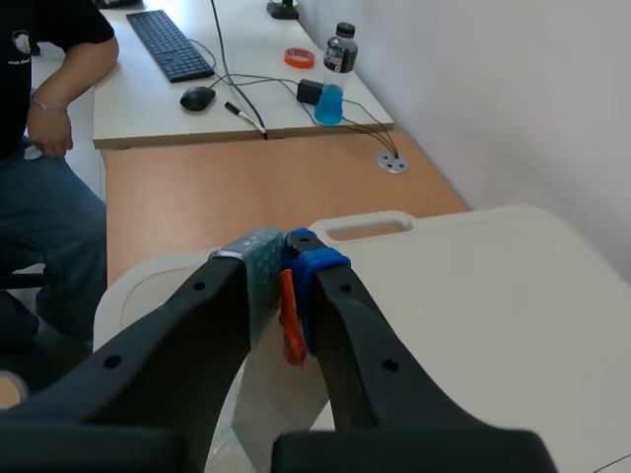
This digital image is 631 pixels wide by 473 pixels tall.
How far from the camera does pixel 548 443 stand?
0.982 ft

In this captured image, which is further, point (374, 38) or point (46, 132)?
point (374, 38)

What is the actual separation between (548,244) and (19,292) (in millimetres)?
1394

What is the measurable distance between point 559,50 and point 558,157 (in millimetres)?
163

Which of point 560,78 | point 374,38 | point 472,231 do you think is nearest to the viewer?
point 472,231

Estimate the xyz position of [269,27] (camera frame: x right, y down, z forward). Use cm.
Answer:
(-16.9, -67.3, 124.3)

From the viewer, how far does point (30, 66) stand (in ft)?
2.56

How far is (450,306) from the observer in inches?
14.65

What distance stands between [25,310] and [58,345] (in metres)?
0.26

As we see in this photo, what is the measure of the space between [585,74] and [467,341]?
0.47 m

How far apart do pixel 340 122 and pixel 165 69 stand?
45.5cm

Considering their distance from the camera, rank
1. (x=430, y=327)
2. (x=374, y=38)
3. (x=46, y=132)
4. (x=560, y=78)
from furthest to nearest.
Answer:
(x=374, y=38) > (x=46, y=132) > (x=560, y=78) > (x=430, y=327)

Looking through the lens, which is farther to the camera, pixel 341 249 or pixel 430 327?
pixel 341 249

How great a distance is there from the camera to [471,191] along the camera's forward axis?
0.81m

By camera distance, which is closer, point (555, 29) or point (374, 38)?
point (555, 29)

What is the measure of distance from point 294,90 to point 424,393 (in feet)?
3.36

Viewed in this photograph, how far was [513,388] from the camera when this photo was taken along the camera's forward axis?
0.33 metres

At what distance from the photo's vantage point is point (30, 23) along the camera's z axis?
746 millimetres

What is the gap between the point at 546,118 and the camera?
0.63 meters

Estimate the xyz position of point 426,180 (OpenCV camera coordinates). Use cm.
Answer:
(23.4, -11.9, 86.2)

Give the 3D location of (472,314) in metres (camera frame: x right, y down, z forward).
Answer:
(0.145, 0.078, 0.370)

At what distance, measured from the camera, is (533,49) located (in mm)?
628

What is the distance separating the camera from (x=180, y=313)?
3.11 inches
